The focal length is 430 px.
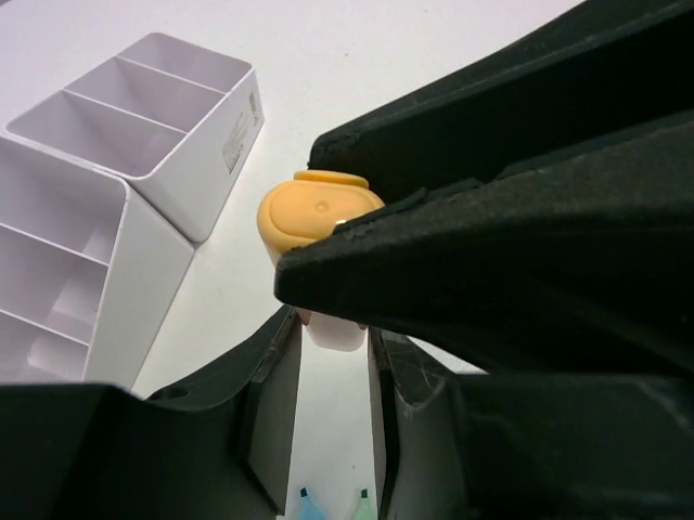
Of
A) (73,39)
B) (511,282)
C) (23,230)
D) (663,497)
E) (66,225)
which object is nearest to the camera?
(663,497)

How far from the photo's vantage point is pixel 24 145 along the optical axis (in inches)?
9.59

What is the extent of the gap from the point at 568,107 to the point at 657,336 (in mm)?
37

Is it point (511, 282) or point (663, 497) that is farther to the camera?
point (511, 282)

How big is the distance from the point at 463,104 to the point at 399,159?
1.6cm

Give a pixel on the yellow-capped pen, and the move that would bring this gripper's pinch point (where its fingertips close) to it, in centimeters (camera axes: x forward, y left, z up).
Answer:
[316,217], offset (-7.6, 0.0, 2.5)

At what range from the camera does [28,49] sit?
412mm

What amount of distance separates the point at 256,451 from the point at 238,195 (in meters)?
0.335

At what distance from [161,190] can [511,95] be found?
24.9 cm

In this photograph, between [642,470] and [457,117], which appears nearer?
[642,470]

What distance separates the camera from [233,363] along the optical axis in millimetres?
91

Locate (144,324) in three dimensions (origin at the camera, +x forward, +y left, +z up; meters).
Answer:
(0.320, 0.156, -0.045)

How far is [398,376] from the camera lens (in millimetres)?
82

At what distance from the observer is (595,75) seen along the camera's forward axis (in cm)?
6.1

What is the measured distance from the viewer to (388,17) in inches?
17.41

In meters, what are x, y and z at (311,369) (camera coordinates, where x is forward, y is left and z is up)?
(0.352, 0.032, -0.087)

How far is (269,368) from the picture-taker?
0.293 ft

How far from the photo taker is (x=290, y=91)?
0.415 metres
